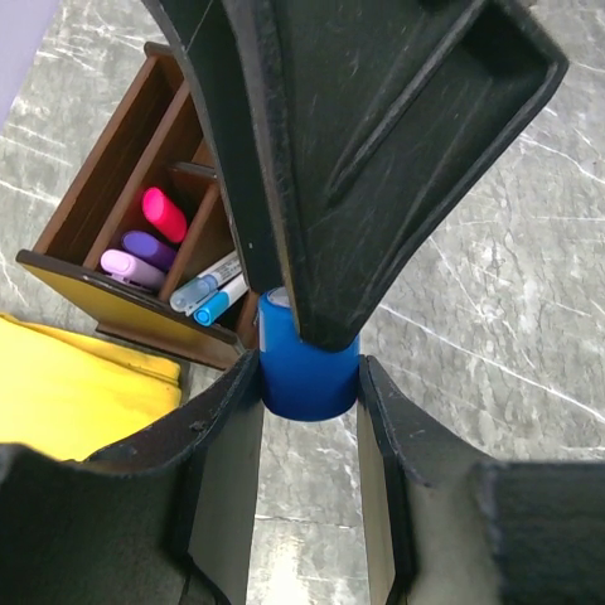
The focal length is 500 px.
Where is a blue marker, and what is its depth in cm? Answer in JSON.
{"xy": [306, 377], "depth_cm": 12.5}
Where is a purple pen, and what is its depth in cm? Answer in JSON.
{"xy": [149, 248], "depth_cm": 31.2}
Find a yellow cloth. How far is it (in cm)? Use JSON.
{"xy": [44, 378], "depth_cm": 36.8}
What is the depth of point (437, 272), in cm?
43.6
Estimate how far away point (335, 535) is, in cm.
36.1
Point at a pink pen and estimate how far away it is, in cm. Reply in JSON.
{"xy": [163, 211], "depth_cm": 32.2}
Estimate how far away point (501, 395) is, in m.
0.396
